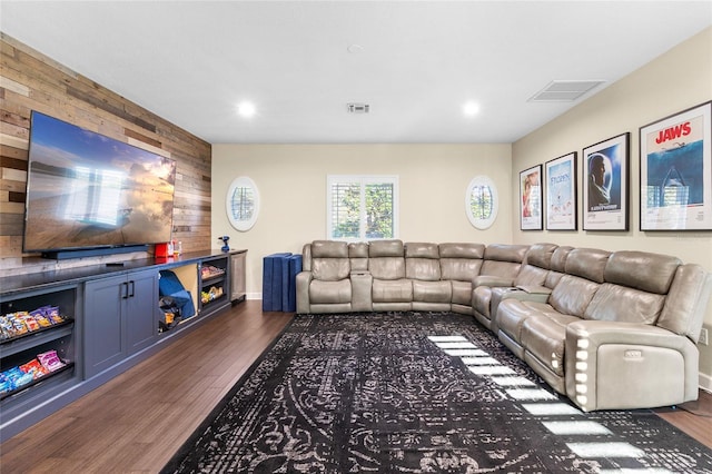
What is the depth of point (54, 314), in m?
2.223
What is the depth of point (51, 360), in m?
2.199
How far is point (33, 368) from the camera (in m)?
2.092
